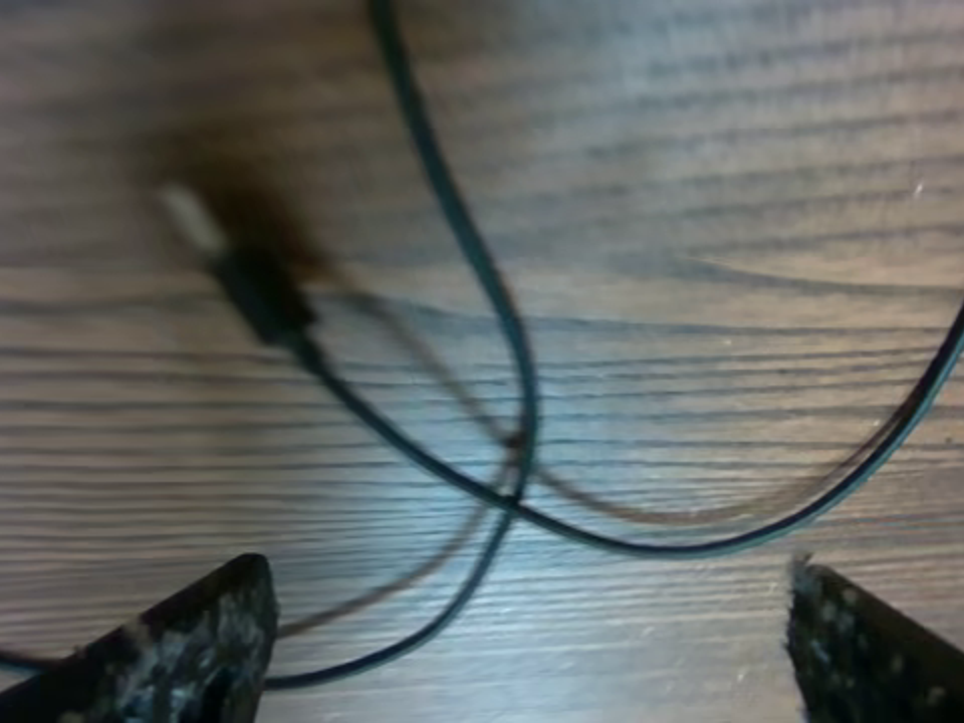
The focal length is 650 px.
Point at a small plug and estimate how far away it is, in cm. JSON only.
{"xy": [250, 272], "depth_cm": 12.6}
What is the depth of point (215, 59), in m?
0.109
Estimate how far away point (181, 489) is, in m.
0.147
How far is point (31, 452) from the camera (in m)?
0.140
